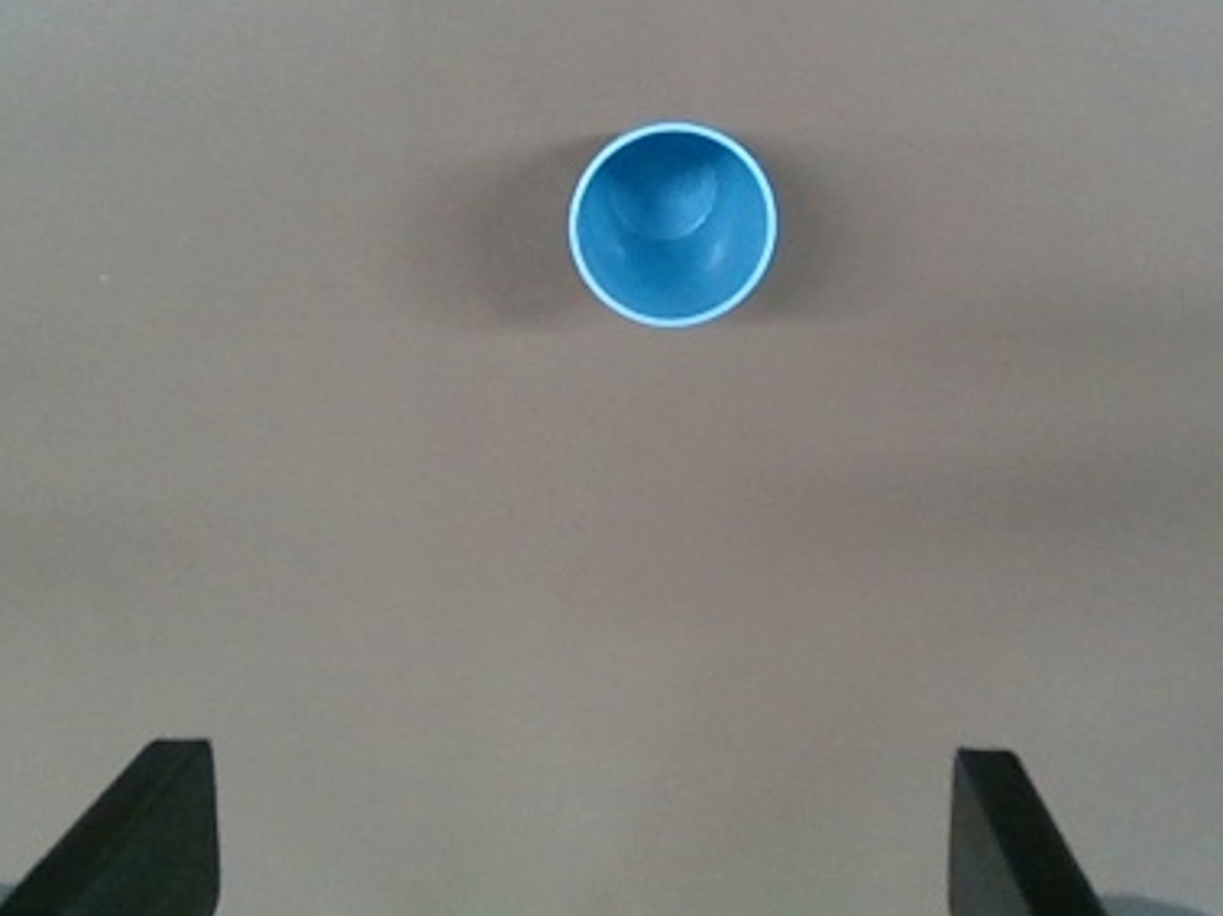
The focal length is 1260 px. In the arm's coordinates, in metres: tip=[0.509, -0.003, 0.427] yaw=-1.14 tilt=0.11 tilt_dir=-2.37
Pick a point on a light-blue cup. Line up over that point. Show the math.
Light-blue cup: pixel (674, 208)
Spot straight below the gripper: (610, 285)
Gap right in the picture ≈ 0.029 m
Gap up in the picture ≈ 0.018 m
Picture right, in the arm's axes = (cos(yaw), sin(yaw)) = (cos(-1.14), sin(-1.14)) = (0.418, -0.909)
Picture up, in the arm's axes = (-sin(yaw), cos(yaw)) = (0.909, 0.418)
Move = gap right × picture right + gap up × picture up = 0.029 × (0.418, -0.909) + 0.018 × (0.909, 0.418) = (0.028, -0.019) m
Goal = tip + move = (0.509, -0.003) + (0.028, -0.019) = (0.537, -0.022) m
Distance to move = √(0.028² + (-0.019)²) = 0.034 m
Lined up before moving (within 0.02 m)? 0.034 ≥ 0.02, so no
